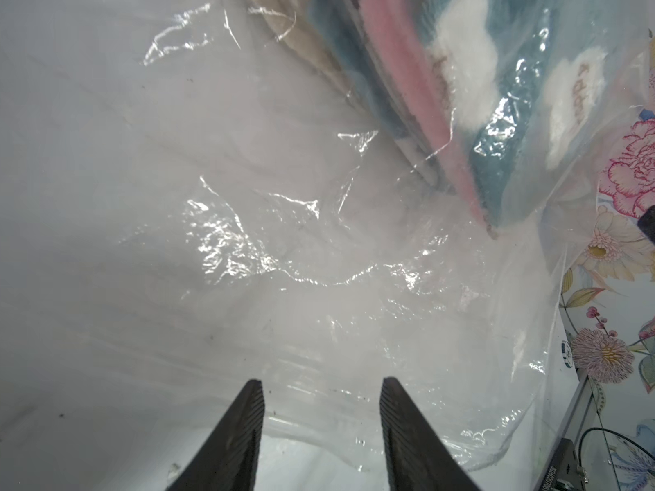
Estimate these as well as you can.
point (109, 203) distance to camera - 11 cm
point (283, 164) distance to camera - 17 cm
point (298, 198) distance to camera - 17 cm
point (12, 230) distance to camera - 10 cm
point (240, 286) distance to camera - 14 cm
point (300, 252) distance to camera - 17 cm
